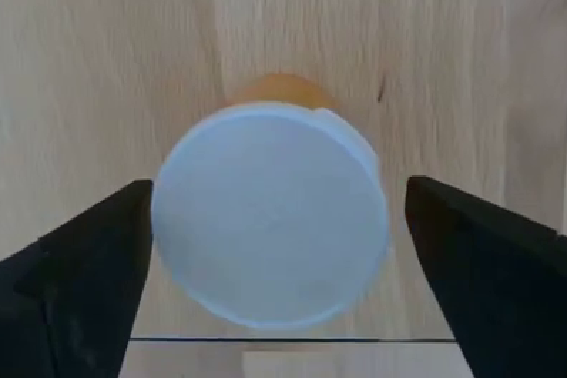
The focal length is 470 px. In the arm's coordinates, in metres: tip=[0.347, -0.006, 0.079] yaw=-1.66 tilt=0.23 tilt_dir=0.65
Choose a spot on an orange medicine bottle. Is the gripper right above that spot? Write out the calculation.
Orange medicine bottle: at (269, 218)
Where the gripper would land: (286, 203)
Gap right in the image ≈ -0.002 m
Gap up in the image ≈ 0.006 m (as if seen from straight overhead; perspective puts the point's pixel below the landing spot)
Image right, in the arm's axes = (cos(yaw), sin(yaw)) = (cos(-1.66), sin(-1.66)) = (-0.089, -0.996)
Image up, in the arm's axes = (-sin(yaw), cos(yaw)) = (0.996, -0.089)
Move = gap right × image right + gap up × image up = -0.002 × (-0.089, -0.996) + 0.006 × (0.996, -0.089) = (0.006, 0.001) m
New position = tip + move = (0.347, -0.006) + (0.006, 0.001) = (0.353, -0.005) m
Distance to move = √(0.006² + 0.001²) = 0.006 m
Lined up (within 0.02 m)? 0.006 < 0.02, so yes
